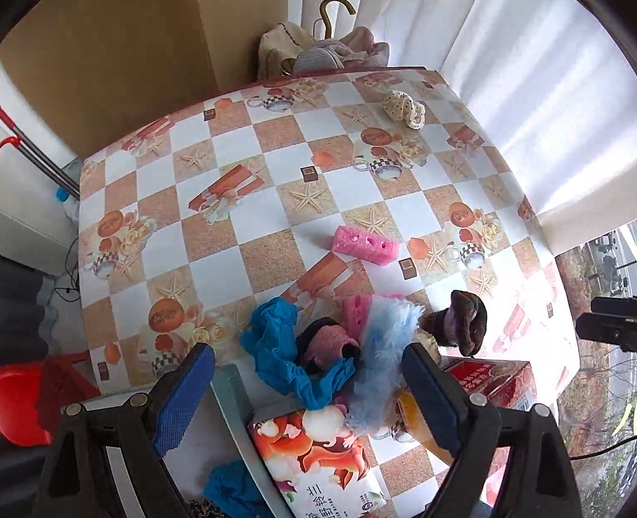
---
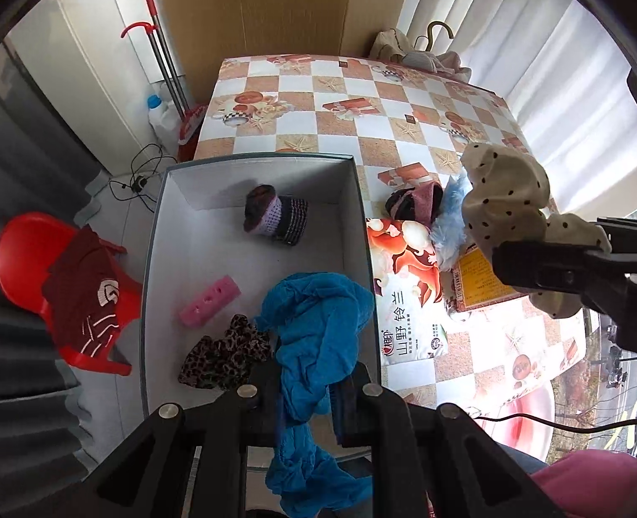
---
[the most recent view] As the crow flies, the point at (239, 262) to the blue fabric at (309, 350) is 0.24 meters.
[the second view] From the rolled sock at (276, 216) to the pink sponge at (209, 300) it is 0.11 meters.
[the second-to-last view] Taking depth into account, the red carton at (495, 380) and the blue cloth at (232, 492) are 0.27 meters apart.
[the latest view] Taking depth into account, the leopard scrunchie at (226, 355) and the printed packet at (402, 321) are 0.18 meters apart.
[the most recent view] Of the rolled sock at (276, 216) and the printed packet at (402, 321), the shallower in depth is the printed packet.
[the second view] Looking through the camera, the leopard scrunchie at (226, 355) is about 0.23 meters away.
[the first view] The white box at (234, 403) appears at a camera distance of 0.20 meters.
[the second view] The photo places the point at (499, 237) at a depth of 0.09 meters.
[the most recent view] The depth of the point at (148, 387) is 0.17 meters.
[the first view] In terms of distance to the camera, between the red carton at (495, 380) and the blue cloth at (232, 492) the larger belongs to the blue cloth.
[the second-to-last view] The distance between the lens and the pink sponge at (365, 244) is 0.27 meters.
